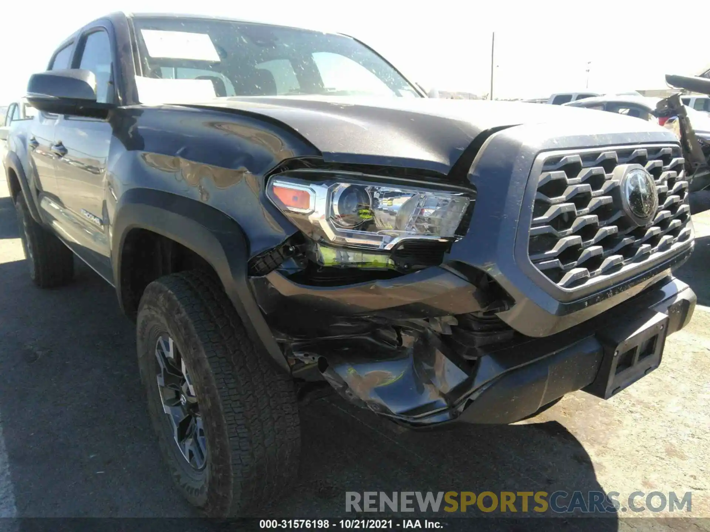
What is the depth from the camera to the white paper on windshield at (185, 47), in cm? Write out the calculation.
Edges: (144, 43), (215, 48)
Actual span parallel to the image plane ≈ 34.6 cm
Apparent span = √((215 − 144)² + (48 − 43)²) = 71 px
Focal length ≈ 560 px
Depth = focal length × actual span ÷ apparent span = 560 × 34.6 ÷ 71 = 272.9 cm
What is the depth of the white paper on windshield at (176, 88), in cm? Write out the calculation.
Edges: (137, 90), (216, 94)
Actual span parallel to the image plane ≈ 36.5 cm
Apparent span = √((216 − 137)² + (94 − 90)²) = 79 px
Depth = focal length × actual span ÷ apparent span = 560 × 36.5 ÷ 79 = 258.7 cm
